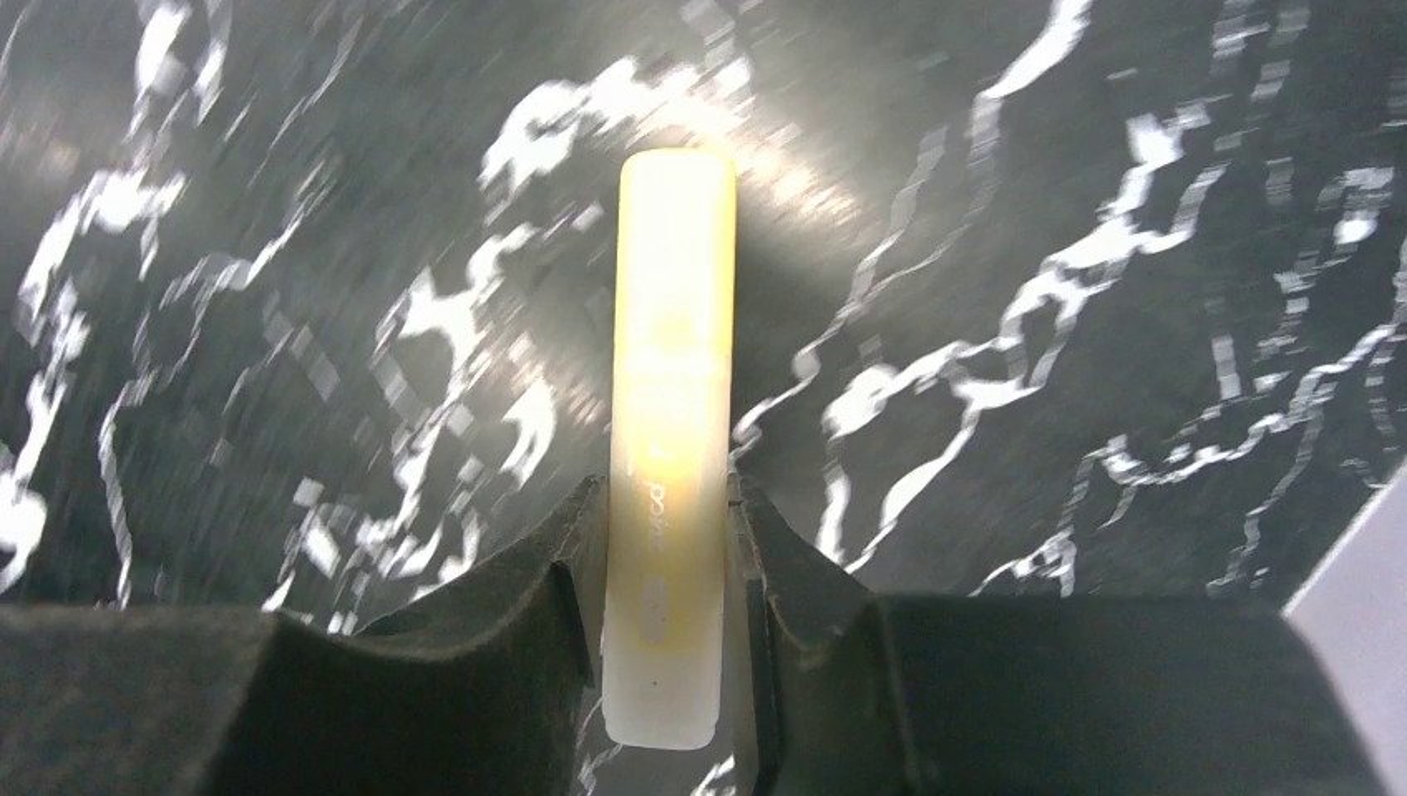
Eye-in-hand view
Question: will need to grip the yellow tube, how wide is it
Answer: That'd be about 23 millimeters.

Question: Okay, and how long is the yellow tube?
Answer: It measures roughly 117 millimeters.

